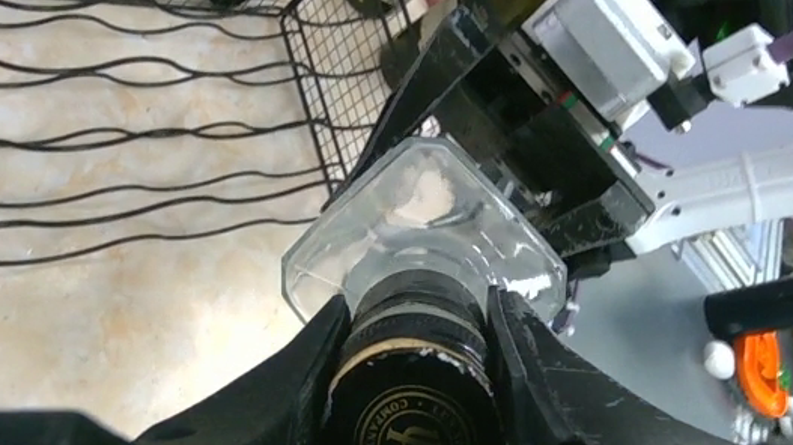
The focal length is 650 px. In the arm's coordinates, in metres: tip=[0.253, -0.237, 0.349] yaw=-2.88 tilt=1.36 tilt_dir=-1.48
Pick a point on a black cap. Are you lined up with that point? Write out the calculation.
Black cap: pixel (413, 433)
Going straight down, the gripper lands at: (425, 306)
Offset right in the picture ~ -0.026 m
Offset up in the picture ~ -0.032 m
Picture right, in the arm's axes = (cos(yaw), sin(yaw)) = (cos(-2.88), sin(-2.88)) = (-0.966, -0.259)
Picture up, in the arm's axes = (-sin(yaw), cos(yaw)) = (0.259, -0.966)
Move = offset right * picture right + offset up * picture up = -0.026 * (-0.966, -0.259) + (-0.032) * (0.259, -0.966) = (0.017, 0.038) m
New position = tip + move = (0.253, -0.237) + (0.017, 0.038) = (0.270, -0.199) m
Length of the move = sqrt(0.017**2 + 0.038**2) = 0.042 m
Lined up (within 0.02 m)? 0.042 >= 0.02, so no
